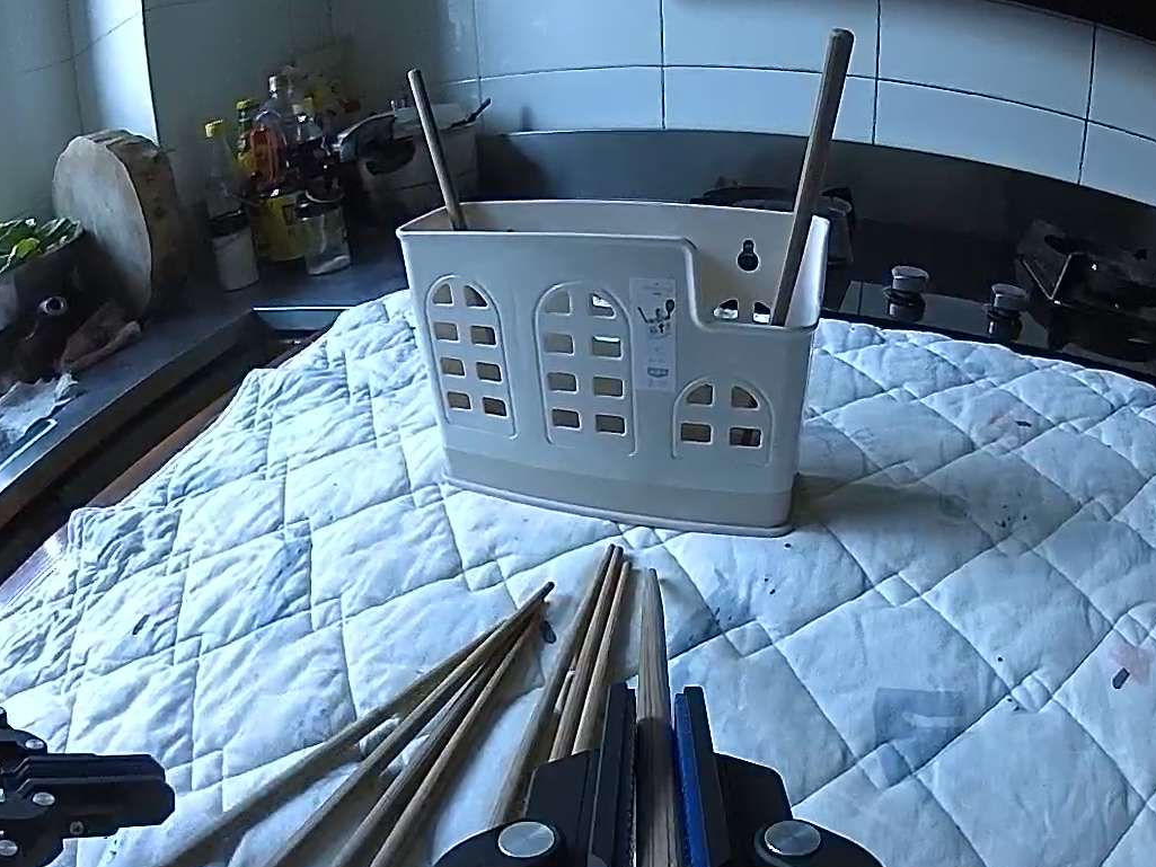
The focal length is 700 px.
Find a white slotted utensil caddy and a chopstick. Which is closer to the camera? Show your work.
White slotted utensil caddy: at (612, 368), depth ≈ 29.6 cm
Chopstick: at (788, 276), depth ≈ 24.5 cm
Compare the depths: 24.5 < 29.6
Closer: chopstick
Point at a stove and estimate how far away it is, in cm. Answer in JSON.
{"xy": [1088, 302], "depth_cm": 64.5}
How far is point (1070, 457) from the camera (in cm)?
38.1
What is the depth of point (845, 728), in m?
0.246
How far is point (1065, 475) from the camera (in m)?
0.367
